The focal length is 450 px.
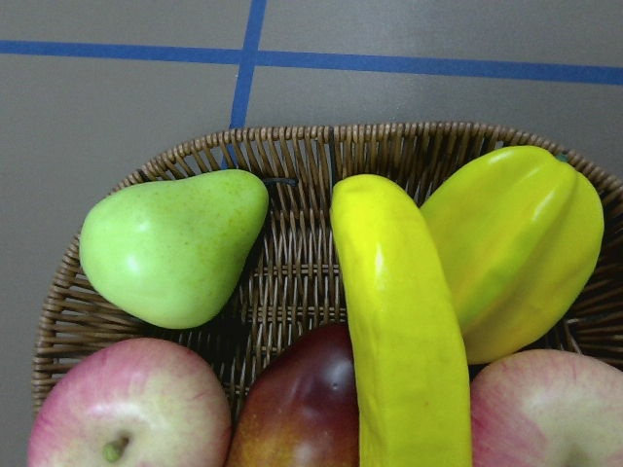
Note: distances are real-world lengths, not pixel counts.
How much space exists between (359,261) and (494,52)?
173 millimetres

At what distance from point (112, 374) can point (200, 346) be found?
2.77 inches

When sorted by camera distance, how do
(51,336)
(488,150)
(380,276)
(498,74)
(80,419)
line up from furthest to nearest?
(498,74), (51,336), (488,150), (80,419), (380,276)

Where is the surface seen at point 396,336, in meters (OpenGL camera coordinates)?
(0.028, -0.034, -0.147)

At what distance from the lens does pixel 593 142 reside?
0.240m

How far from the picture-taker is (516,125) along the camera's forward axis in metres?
0.249

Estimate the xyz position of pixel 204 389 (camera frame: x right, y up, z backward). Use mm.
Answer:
(-46, -68, -195)

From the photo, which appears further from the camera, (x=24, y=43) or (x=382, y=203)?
(x=24, y=43)

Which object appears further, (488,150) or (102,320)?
(102,320)

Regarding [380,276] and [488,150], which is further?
[488,150]

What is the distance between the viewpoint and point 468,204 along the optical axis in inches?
7.17

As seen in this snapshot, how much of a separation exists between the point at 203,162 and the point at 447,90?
144mm

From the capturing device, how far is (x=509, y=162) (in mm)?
179

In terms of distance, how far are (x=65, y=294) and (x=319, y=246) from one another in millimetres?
137

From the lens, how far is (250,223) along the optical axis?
0.221 m

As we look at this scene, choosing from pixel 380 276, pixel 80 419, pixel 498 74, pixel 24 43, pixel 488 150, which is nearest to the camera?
pixel 380 276

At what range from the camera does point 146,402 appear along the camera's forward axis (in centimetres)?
18.2

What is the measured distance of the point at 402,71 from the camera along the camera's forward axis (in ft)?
0.867

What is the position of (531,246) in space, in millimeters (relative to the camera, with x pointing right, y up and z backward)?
(81, -5, -165)

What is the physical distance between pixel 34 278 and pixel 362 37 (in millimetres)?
255

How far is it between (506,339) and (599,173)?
84 mm

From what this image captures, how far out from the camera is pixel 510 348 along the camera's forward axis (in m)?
0.191

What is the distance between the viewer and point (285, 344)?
0.805 ft
